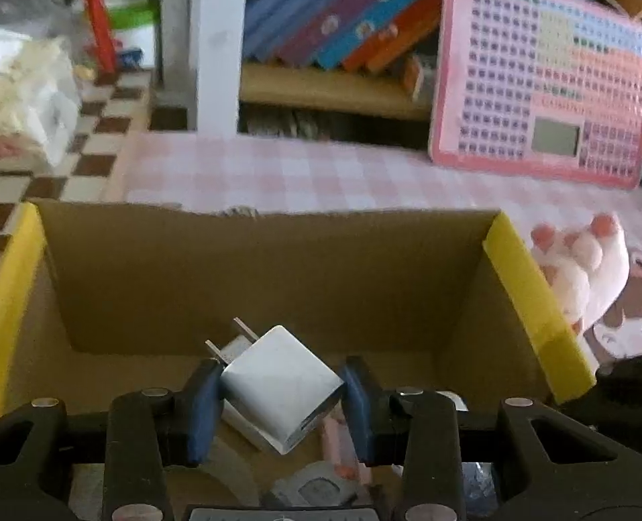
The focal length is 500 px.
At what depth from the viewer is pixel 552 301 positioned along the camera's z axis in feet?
0.693

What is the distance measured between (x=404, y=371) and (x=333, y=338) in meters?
0.054

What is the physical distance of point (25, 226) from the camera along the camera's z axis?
193mm

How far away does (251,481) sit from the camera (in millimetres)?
235

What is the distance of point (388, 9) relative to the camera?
50.0cm

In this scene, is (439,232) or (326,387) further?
(439,232)

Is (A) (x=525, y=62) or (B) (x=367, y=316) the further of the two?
(A) (x=525, y=62)

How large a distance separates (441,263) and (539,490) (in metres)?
0.209

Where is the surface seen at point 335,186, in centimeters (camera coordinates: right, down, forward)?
(1.3, -6.7, 45.2)

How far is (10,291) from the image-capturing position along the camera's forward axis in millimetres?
173

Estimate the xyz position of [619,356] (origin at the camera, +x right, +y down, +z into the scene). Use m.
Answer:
(0.247, 0.080, 0.355)

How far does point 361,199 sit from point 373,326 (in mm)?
174

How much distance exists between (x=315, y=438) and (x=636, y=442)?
0.570 feet

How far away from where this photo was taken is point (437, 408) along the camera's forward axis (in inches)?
3.77

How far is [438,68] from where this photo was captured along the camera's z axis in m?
0.474

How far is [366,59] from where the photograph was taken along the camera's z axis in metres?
0.538

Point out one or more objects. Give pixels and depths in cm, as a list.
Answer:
- white plug adapter (282,387): 13.4 cm
- cardboard box (258,269): 24.9 cm

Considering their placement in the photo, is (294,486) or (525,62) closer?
(294,486)
